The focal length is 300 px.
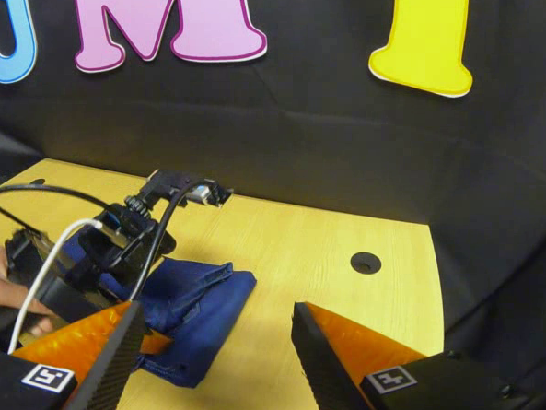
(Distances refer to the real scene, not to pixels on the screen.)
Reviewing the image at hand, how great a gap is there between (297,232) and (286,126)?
0.707 ft

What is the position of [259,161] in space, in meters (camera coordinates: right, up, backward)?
(-0.024, 0.089, -0.533)

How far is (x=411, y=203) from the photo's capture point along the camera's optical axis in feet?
1.668

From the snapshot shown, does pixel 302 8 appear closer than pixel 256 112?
Yes

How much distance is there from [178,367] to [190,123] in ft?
1.455

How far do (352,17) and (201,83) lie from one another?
264mm

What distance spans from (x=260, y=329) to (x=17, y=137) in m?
0.958

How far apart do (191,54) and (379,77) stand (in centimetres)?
28.5

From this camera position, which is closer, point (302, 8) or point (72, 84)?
point (302, 8)

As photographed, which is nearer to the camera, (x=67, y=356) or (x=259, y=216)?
(x=67, y=356)

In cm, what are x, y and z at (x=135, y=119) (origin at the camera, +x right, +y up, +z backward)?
(-26.8, 19.4, -51.7)

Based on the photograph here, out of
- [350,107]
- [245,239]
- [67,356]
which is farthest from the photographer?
[245,239]

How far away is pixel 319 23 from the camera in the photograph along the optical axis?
0.322m

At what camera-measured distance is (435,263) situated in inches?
18.00

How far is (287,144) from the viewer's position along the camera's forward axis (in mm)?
484

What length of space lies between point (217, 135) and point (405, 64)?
344 mm

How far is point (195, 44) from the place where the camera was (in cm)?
37.6

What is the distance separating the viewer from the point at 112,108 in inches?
19.88

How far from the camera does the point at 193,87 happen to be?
0.437 metres

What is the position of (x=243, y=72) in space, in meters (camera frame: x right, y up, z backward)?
(-0.036, 0.224, -0.400)

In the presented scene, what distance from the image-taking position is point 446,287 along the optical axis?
49.3cm

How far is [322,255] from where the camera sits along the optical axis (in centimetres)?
48.8

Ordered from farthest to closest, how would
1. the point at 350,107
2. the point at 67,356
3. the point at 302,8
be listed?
the point at 350,107, the point at 302,8, the point at 67,356
